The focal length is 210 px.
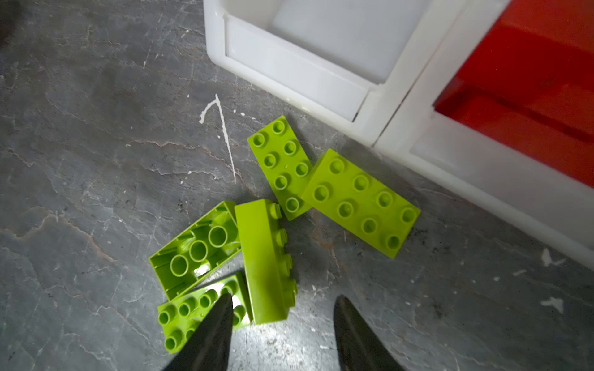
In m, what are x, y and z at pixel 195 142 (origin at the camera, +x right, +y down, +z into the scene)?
(-0.072, -0.032, 0.167)

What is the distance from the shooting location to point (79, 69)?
0.193m

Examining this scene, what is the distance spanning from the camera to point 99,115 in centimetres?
18.4

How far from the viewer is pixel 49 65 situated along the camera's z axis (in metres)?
0.199

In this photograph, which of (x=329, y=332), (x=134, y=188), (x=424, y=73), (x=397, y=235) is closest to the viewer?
(x=424, y=73)

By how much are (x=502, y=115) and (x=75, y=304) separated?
1.024ft

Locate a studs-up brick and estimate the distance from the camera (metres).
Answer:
(186, 314), 0.143 metres

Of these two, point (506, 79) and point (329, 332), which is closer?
point (506, 79)

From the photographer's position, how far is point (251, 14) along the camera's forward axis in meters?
0.141

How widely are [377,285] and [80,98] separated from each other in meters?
0.287

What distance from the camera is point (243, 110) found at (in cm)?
16.3

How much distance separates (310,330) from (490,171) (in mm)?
132

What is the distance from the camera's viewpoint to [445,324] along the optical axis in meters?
0.129

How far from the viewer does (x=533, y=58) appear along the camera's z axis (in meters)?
0.082

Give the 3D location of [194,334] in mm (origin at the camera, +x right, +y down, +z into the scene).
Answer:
(-31, 48, 71)

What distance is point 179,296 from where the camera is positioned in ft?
0.452

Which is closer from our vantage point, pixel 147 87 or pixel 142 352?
pixel 142 352

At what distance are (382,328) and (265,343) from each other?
0.079 metres
